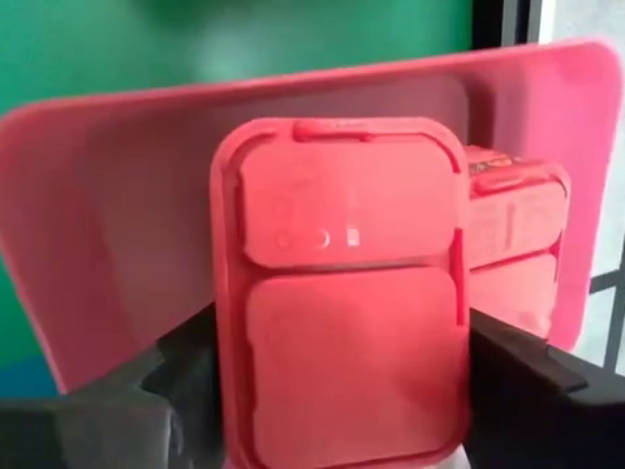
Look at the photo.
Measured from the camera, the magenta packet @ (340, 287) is 7.2 cm away.
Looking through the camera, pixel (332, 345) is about 7.2 cm away.
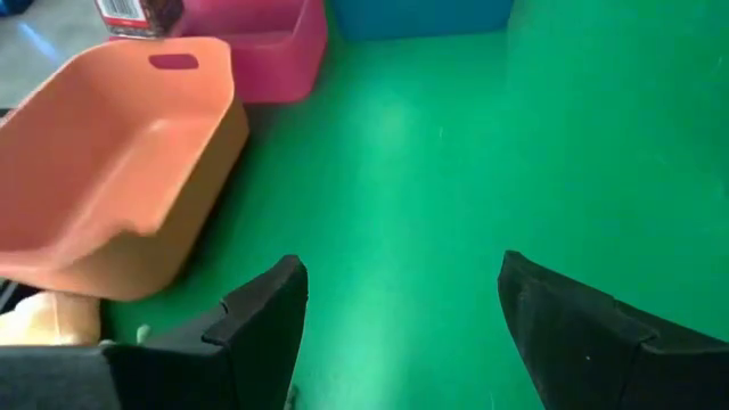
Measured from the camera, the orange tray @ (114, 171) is 33.0 cm away.
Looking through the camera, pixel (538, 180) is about 26.7 cm away.
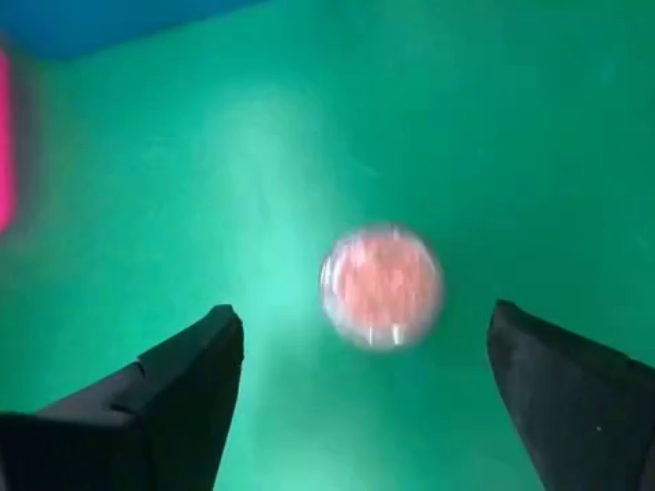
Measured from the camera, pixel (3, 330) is 20.0 cm away.
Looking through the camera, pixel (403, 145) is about 19.4 cm away.
